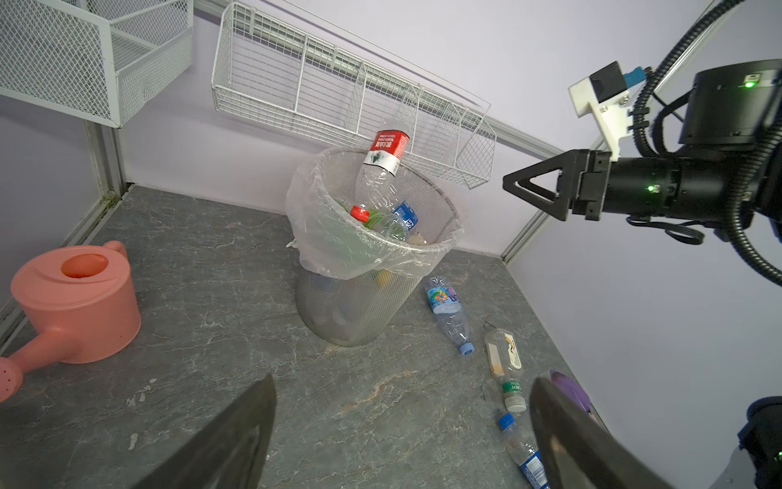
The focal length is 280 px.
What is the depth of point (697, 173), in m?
0.236
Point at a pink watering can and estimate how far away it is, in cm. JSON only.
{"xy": [71, 287], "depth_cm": 32.0}
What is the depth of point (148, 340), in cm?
41.7
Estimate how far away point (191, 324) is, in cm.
45.7
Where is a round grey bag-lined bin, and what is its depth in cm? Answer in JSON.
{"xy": [362, 270], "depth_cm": 37.3}
